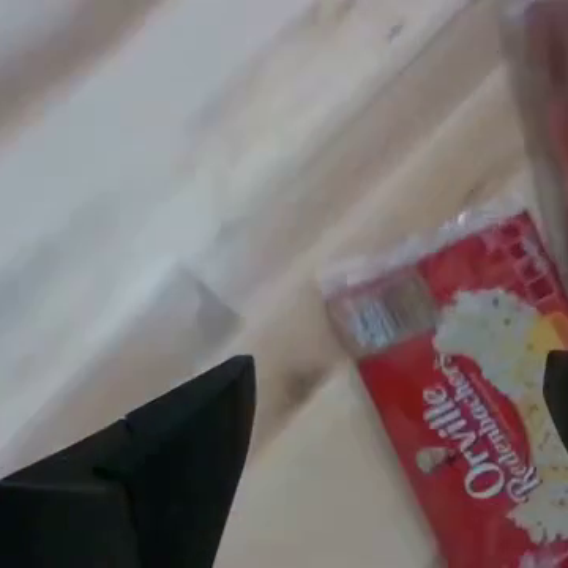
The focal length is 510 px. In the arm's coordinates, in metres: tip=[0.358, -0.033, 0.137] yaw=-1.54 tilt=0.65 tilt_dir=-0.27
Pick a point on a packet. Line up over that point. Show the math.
Packet: at (453, 316)
Spot straight below the gripper: (318, 404)
Gap right in the image: about 0.059 m
Gap up in the image: about 0.038 m
Image right, in the arm's axes = (cos(yaw), sin(yaw)) = (cos(-1.54), sin(-1.54)) = (0.031, -1.000)
Image up, in the arm's axes = (-sin(yaw), cos(yaw)) = (1.000, 0.031)
Move = gap right * image right + gap up * image up = 0.059 * (0.031, -1.000) + 0.038 * (1.000, 0.031) = (0.040, -0.058) m
Target = tip + move = (0.358, -0.033) + (0.040, -0.058) = (0.398, -0.091) m
Distance to move = sqrt(0.040^2 + (-0.058)^2) = 0.070 m
Lined up to begin with (within 0.02 m)? 0.070 >= 0.02, so no
